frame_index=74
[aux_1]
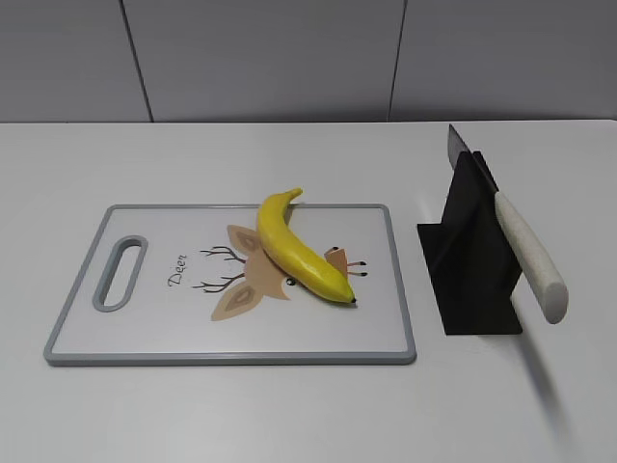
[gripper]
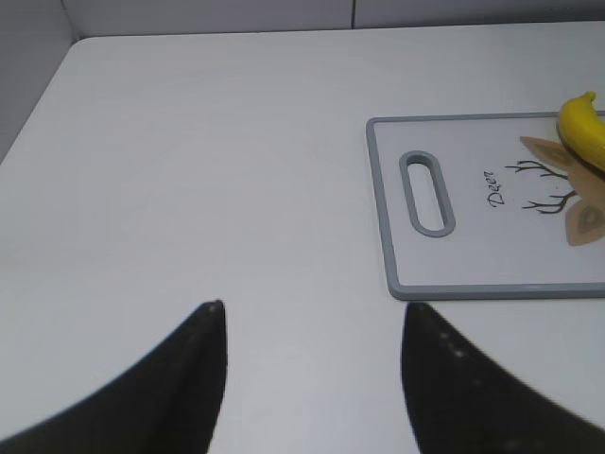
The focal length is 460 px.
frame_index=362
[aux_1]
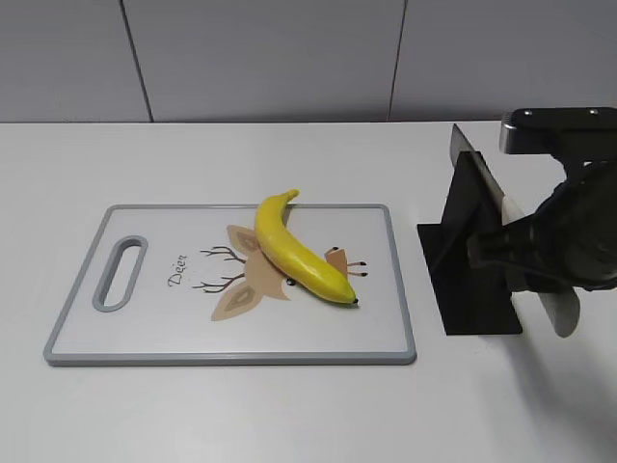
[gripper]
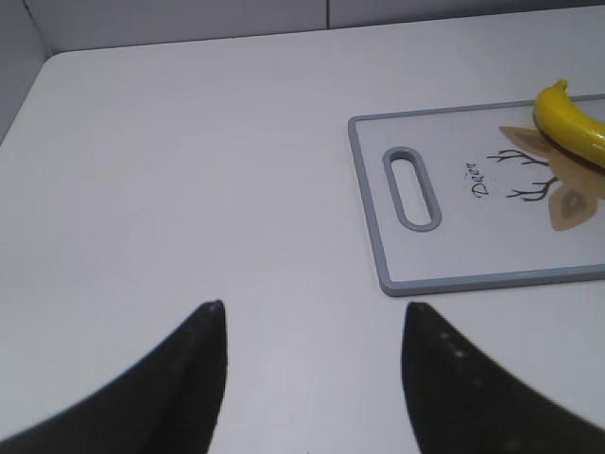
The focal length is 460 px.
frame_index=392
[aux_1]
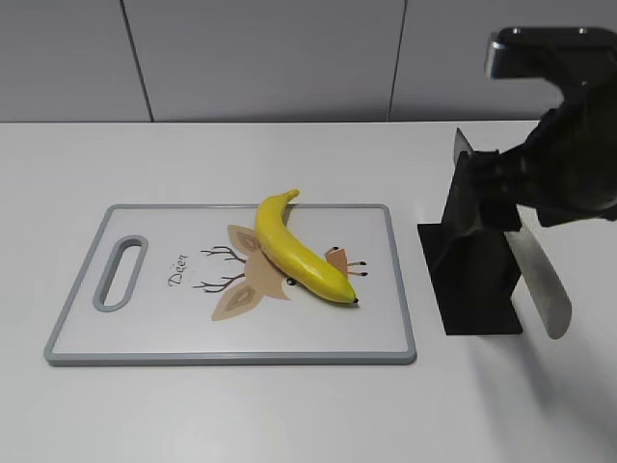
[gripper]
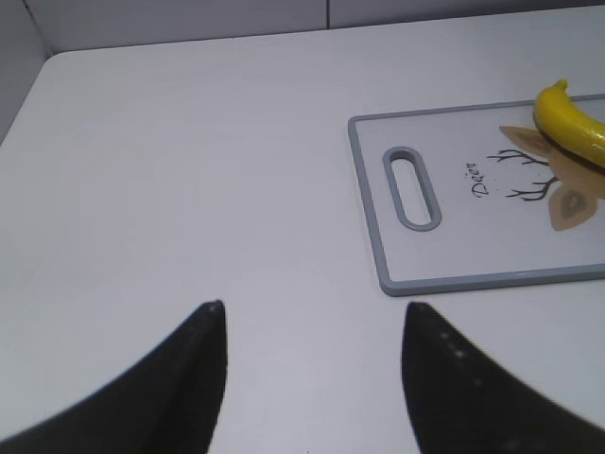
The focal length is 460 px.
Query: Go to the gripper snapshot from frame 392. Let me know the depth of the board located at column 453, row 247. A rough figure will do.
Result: 401 millimeters.
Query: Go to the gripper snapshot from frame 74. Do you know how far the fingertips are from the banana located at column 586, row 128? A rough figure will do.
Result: 445 millimeters.
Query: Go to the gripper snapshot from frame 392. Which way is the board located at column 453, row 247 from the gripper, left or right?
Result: Right.
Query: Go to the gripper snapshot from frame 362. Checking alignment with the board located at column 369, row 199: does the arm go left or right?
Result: Right.
